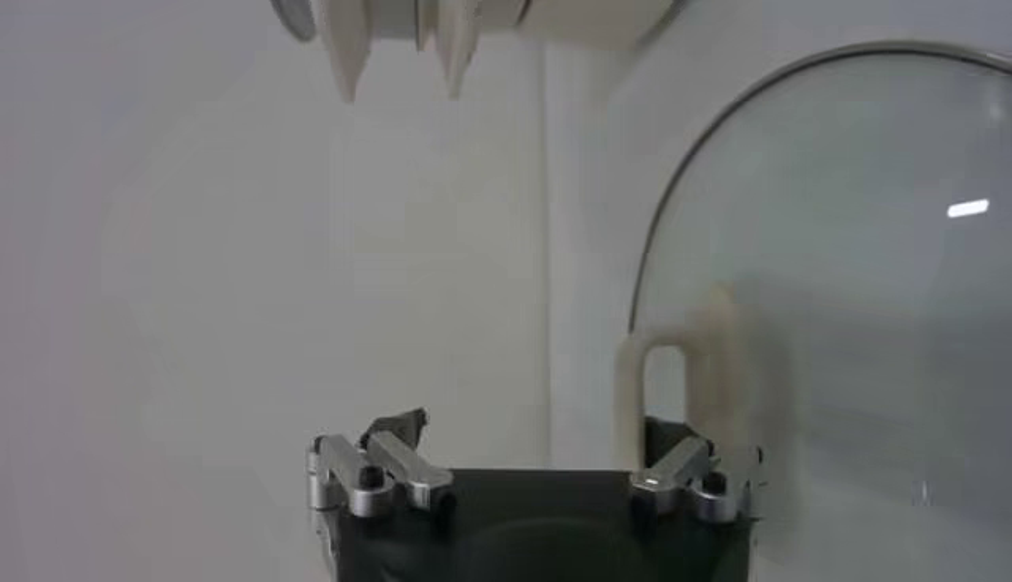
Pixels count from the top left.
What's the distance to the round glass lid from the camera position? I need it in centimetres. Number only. 18.4
